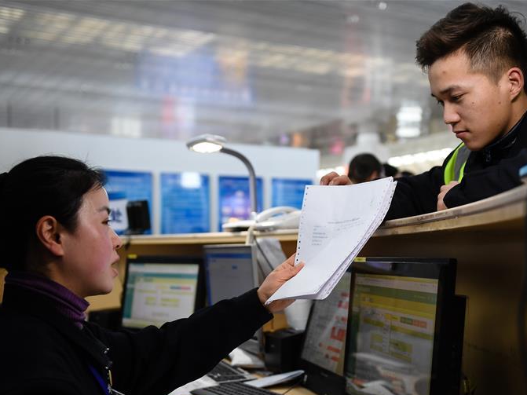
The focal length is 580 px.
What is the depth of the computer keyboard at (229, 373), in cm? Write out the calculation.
Endpoints: (207, 376), (249, 373)
Physical span ~ 15.1 cm
Span in the image = sqrt((249 - 207)**2 + (376 - 373)**2) = 42 px
Distance from the camera = focal length * physical span / span in the image = 580 * 15.1 / 42 = 208.5 cm
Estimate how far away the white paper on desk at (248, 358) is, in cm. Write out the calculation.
Endpoints: (228, 354), (264, 365)
Physical span ~ 14.4 cm
Span in the image = sqrt((264 - 228)**2 + (365 - 354)**2) = 38 px
Distance from the camera = focal length * physical span / span in the image = 580 * 14.4 / 38 = 219.8 cm
